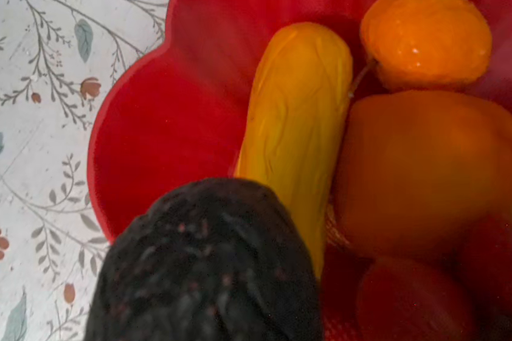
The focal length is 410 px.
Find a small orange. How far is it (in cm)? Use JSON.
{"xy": [423, 32], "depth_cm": 16.4}
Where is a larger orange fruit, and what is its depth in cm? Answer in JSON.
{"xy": [437, 170], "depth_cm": 14.4}
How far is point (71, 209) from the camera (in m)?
0.218
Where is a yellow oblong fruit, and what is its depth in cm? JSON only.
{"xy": [297, 108], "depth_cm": 17.4}
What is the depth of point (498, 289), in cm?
11.6
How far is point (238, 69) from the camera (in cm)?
20.3
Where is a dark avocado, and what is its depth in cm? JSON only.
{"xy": [203, 310], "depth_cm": 6.6}
